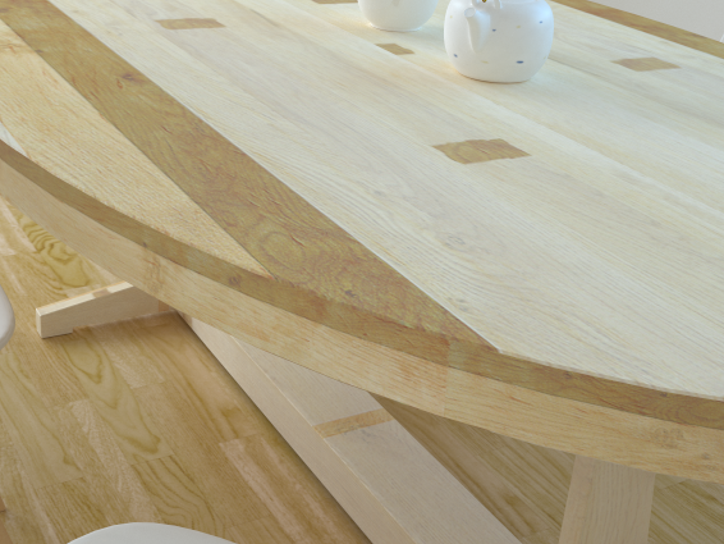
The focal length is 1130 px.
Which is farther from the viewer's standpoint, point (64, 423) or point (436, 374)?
point (64, 423)

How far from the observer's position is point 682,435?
0.77 metres

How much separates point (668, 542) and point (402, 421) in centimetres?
53

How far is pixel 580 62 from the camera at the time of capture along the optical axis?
162cm

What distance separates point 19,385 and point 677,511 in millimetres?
1187

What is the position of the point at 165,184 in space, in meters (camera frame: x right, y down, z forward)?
(-0.18, -0.08, 1.06)

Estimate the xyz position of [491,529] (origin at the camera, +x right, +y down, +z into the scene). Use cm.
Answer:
(19, 37, 164)

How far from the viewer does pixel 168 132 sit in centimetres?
120

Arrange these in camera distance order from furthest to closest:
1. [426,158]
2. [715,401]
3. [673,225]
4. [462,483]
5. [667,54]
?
1. [462,483]
2. [667,54]
3. [426,158]
4. [673,225]
5. [715,401]

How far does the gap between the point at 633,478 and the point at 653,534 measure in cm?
57

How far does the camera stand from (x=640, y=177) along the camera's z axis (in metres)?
1.16

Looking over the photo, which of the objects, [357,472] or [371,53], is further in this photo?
[357,472]

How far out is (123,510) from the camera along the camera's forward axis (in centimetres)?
181

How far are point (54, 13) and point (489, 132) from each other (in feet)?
2.47

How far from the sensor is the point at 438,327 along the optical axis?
83cm

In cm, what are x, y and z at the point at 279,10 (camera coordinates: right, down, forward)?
(-13, -42, 180)

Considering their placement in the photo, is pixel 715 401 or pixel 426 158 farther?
pixel 426 158

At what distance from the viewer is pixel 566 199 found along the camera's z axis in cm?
109

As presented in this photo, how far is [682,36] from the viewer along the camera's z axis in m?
1.83

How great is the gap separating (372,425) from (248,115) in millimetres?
754

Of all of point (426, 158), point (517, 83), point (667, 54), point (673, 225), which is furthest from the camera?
point (667, 54)

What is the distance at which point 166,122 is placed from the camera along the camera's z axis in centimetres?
124

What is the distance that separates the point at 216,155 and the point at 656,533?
1049 millimetres
